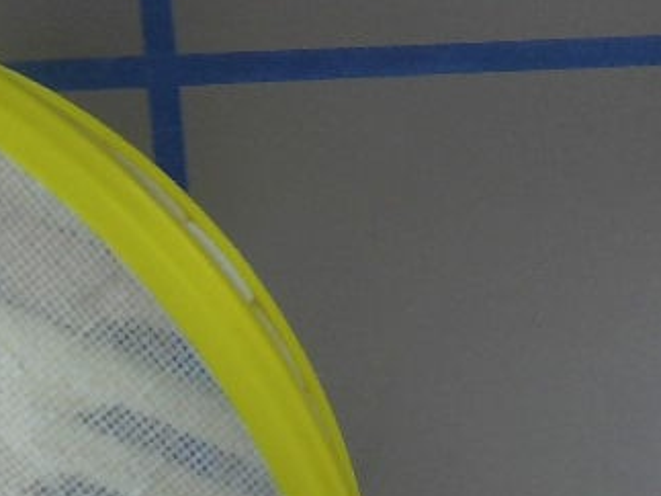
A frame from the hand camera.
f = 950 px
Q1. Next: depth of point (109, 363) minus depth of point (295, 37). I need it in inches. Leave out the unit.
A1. -6.4

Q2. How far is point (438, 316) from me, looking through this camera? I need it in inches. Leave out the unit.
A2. 12.3

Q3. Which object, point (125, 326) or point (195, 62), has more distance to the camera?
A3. point (195, 62)

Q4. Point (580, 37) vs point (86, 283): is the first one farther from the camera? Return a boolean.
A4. true

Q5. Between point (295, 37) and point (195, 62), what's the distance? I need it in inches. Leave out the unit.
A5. 1.3

